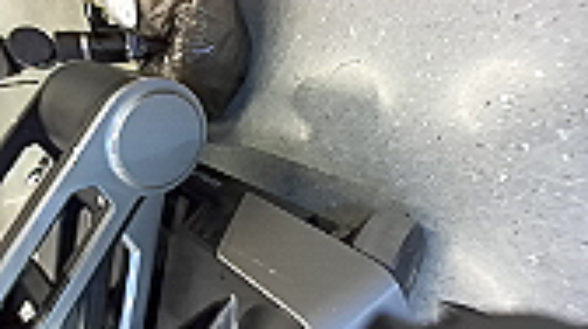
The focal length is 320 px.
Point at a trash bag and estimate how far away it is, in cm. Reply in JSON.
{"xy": [201, 26], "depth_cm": 48.7}
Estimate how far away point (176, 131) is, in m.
0.323
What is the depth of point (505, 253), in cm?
38.6
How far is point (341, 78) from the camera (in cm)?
48.5
